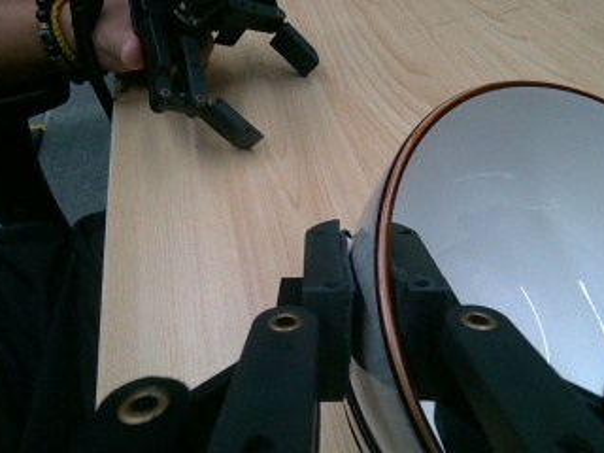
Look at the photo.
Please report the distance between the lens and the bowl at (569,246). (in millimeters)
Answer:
158 mm
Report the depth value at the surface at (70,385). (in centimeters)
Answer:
26.9 cm
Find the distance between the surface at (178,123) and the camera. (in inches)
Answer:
13.0 in
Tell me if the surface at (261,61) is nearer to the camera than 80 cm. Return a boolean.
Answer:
true
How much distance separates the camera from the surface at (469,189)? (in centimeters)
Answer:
14.9 cm
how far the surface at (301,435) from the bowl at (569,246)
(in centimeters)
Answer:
15.4 cm
